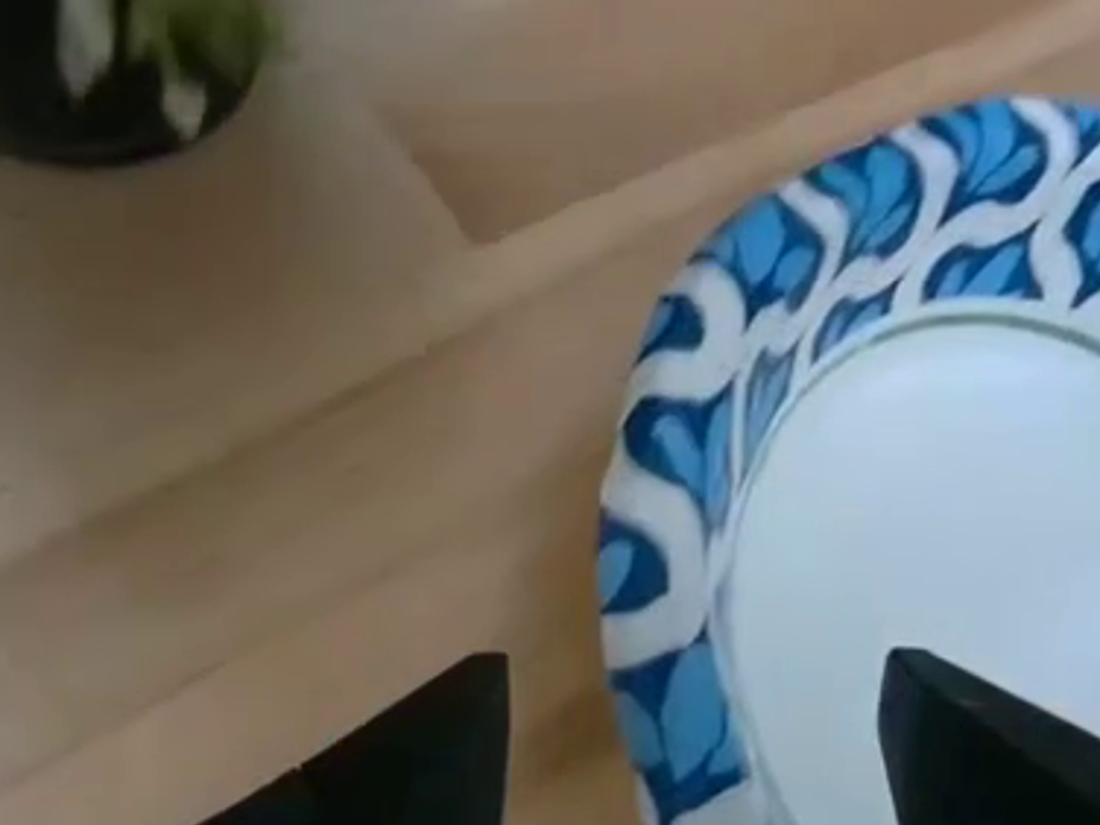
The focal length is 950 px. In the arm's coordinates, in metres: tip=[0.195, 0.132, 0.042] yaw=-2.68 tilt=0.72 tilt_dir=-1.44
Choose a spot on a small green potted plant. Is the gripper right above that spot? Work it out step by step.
Small green potted plant: pixel (83, 83)
Where the gripper would land: (661, 715)
Offset right in the image: about -0.088 m
Offset up in the image: about 0.100 m
Image right, in the arm's axes = (cos(yaw), sin(yaw)) = (cos(-2.68), sin(-2.68)) = (-0.895, -0.445)
Image up, in the arm's axes = (-sin(yaw), cos(yaw)) = (0.445, -0.895)
Move = offset right * image right + offset up * image up = -0.088 * (-0.895, -0.445) + 0.100 * (0.445, -0.895) = (0.123, -0.050) m
Target = tip + move = (0.195, 0.132) + (0.123, -0.050) = (0.318, 0.082) m
Distance to move = sqrt(0.123^2 + (-0.050)^2) = 0.133 m
Lined up (within 0.02 m)? 0.133 >= 0.02, so no
